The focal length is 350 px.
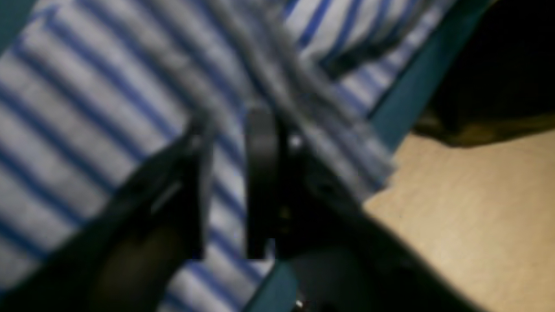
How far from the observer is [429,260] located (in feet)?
3.646

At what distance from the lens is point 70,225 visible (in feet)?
0.502

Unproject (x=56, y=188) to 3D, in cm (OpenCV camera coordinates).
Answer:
(-10.3, 1.5, 15.3)

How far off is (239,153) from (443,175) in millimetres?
1118

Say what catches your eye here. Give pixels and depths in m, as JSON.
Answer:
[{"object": "T-shirt", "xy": [78, 141], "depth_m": 0.158}]

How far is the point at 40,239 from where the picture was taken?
14.7 centimetres

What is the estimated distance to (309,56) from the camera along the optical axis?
0.187 m

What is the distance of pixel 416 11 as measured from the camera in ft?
0.705

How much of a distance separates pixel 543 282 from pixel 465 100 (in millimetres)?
748

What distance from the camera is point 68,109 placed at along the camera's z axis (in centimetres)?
15.8

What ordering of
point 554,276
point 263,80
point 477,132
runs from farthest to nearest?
point 554,276
point 477,132
point 263,80

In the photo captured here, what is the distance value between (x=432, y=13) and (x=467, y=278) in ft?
3.771

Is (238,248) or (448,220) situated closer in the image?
(238,248)

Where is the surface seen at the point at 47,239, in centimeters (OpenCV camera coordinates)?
(-10.4, 3.8, 14.8)

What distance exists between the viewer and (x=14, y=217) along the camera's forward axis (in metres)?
0.145

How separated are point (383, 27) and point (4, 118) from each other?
19.7 centimetres

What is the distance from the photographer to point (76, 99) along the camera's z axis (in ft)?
0.521
